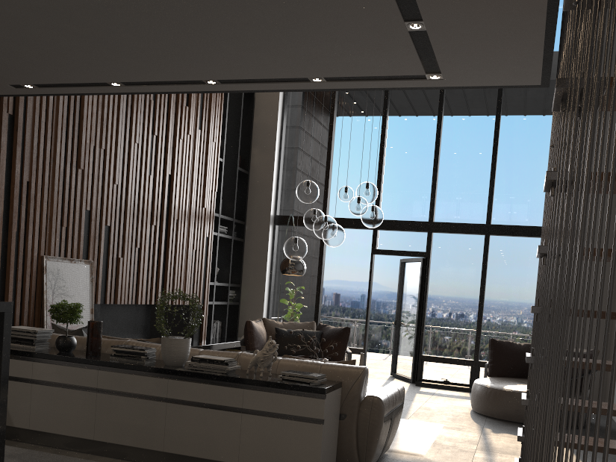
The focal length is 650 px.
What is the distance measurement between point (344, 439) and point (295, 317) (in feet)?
20.5

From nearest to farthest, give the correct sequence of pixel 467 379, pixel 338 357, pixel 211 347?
1. pixel 338 357
2. pixel 211 347
3. pixel 467 379

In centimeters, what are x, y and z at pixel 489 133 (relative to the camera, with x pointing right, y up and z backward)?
(273, 145, -1008)

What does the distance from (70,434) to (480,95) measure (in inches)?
309

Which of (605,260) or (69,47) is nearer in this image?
(605,260)

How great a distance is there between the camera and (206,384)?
438 cm

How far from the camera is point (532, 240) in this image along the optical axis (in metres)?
9.69

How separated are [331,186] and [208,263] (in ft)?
8.50

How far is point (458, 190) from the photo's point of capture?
1012cm

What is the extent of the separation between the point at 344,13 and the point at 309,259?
762 centimetres

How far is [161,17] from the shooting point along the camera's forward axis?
3524 mm

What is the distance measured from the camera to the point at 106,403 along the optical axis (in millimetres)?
4619

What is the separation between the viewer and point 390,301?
27864 millimetres

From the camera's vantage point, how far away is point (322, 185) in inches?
426

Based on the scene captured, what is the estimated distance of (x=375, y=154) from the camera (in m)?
10.6

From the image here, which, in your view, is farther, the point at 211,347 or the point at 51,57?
the point at 211,347

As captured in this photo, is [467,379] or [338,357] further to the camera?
[467,379]

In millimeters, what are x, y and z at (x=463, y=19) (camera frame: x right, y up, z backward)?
(730, 983, -3228)

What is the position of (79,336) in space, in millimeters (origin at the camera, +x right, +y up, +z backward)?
(-1877, -863, -5329)

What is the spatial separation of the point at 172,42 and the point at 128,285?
418 centimetres

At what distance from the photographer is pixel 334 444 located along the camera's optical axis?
4376 millimetres

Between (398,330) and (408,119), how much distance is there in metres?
3.37

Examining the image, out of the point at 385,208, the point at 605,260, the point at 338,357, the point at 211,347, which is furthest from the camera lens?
the point at 385,208
